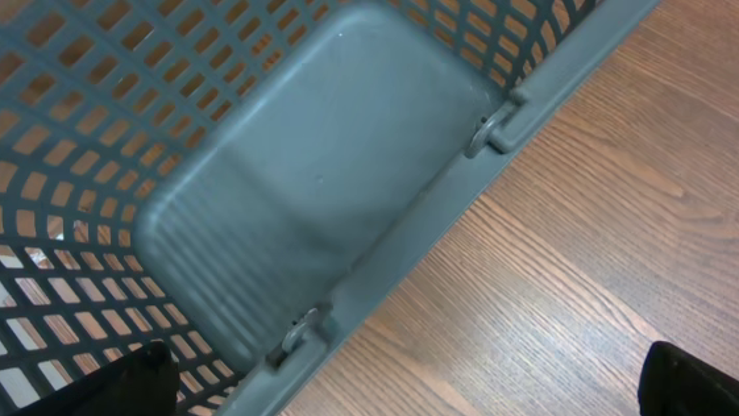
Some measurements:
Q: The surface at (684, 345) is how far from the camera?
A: Approx. 36.1 centimetres.
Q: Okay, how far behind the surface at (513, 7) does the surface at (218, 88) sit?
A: Approx. 9.4 centimetres.
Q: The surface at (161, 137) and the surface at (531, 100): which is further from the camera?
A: The surface at (161, 137).
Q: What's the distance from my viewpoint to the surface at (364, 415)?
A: Approx. 39.6 centimetres.
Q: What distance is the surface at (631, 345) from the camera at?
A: Approx. 36.9 centimetres.
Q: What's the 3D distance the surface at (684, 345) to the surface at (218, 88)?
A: Approx. 48.8 centimetres.
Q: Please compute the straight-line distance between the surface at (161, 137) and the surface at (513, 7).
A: Approx. 32.6 centimetres.
